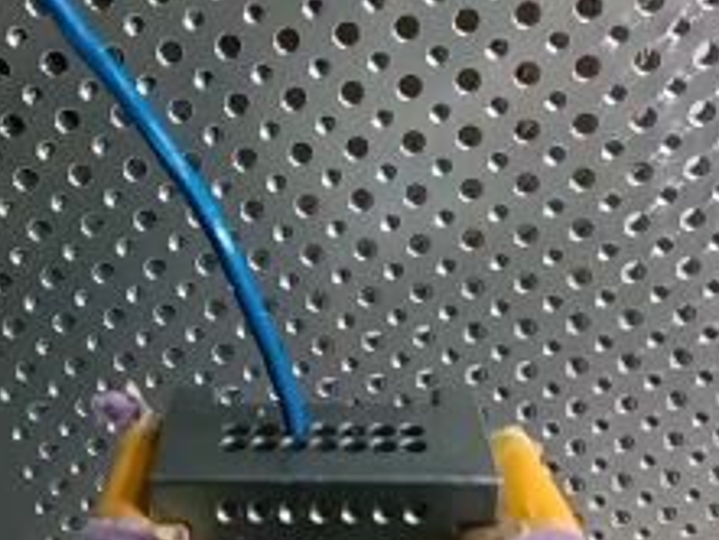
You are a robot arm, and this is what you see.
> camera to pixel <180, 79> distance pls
0.338m, roughly.
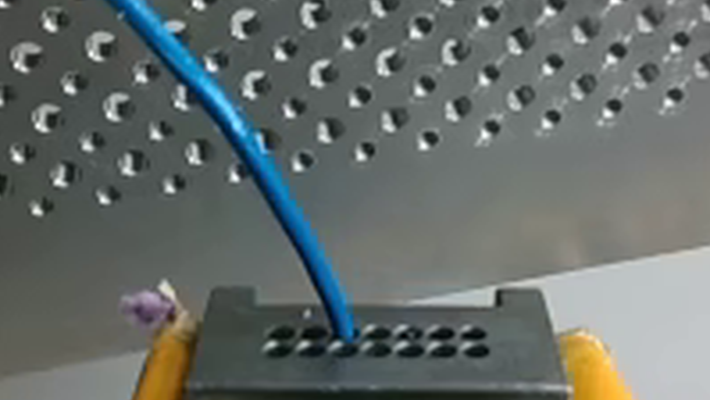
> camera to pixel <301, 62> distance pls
0.312m, roughly.
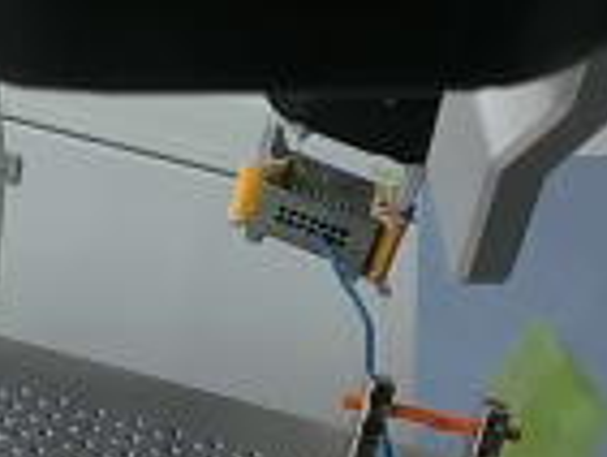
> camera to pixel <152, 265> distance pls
1.162m, roughly.
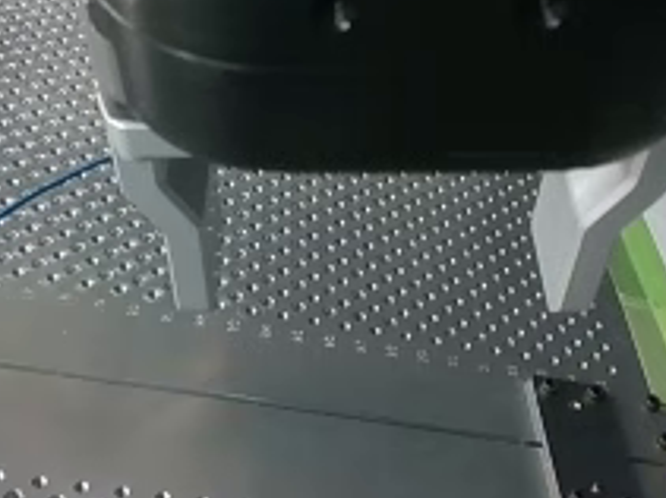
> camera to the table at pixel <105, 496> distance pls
0.467m, roughly.
